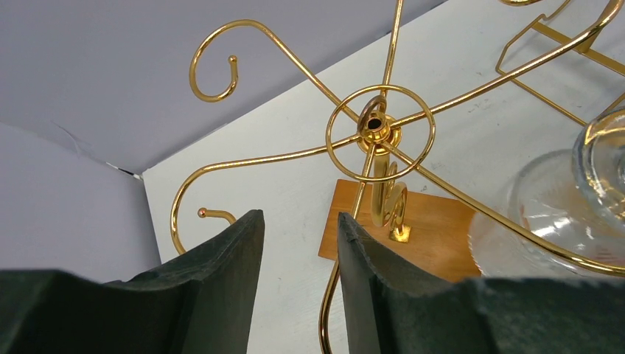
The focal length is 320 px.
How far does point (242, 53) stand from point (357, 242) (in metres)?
0.470

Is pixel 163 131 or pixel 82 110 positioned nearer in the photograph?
pixel 82 110

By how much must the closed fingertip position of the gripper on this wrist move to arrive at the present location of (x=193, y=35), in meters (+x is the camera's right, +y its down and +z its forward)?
(-0.156, -0.218, 0.287)

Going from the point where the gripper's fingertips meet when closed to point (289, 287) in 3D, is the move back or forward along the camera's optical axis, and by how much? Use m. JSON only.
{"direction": "forward", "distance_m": 0.334}

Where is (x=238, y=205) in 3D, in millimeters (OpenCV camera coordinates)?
(-125, 42, 551)

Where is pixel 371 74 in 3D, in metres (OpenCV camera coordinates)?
(0.106, -0.184, 0.553)

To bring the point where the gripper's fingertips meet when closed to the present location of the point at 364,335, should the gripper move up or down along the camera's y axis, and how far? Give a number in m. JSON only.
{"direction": "down", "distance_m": 0.019}

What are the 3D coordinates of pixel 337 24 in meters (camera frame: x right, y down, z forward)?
(0.044, -0.259, 0.526)

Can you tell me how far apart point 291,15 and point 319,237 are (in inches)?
13.27

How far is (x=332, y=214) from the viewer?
0.483 m

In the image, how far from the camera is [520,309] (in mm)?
31

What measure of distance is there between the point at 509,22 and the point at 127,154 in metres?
0.692

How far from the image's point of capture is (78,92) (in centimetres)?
43.7

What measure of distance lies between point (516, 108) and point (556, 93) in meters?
0.057

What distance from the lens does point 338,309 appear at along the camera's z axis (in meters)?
0.454

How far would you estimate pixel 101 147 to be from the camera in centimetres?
54.0

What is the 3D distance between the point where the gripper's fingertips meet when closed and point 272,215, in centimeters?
38.4

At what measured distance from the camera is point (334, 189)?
0.491m

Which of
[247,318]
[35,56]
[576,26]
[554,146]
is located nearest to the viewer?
[247,318]

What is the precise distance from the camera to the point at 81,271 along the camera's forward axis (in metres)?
0.431

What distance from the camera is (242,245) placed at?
0.336 ft

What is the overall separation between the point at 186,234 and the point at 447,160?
0.450 meters

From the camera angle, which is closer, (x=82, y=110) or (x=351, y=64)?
(x=82, y=110)

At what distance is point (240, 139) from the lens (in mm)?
591

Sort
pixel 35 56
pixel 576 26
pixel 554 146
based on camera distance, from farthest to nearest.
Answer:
pixel 576 26 > pixel 554 146 > pixel 35 56

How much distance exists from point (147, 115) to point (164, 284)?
536mm

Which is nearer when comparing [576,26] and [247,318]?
[247,318]
